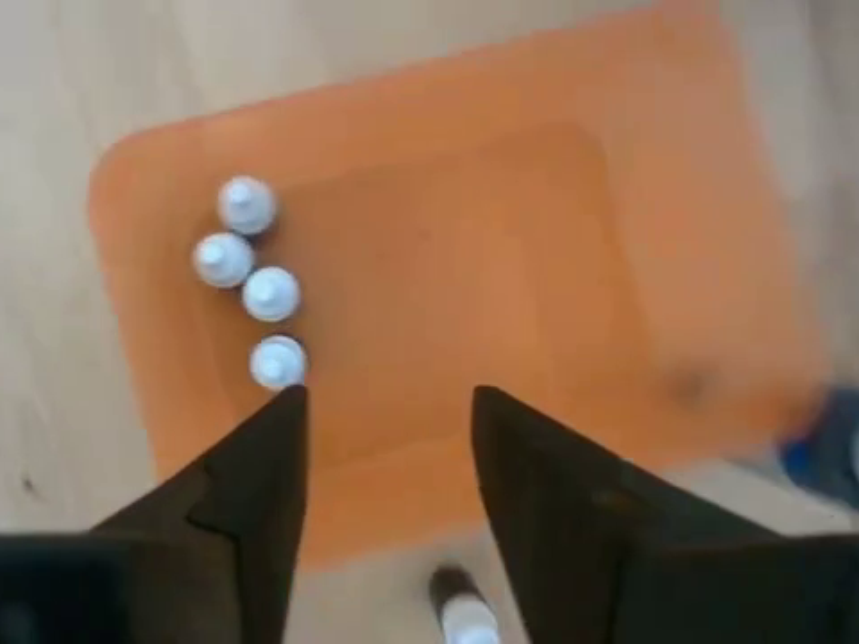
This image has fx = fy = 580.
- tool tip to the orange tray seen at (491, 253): 0.133 meters
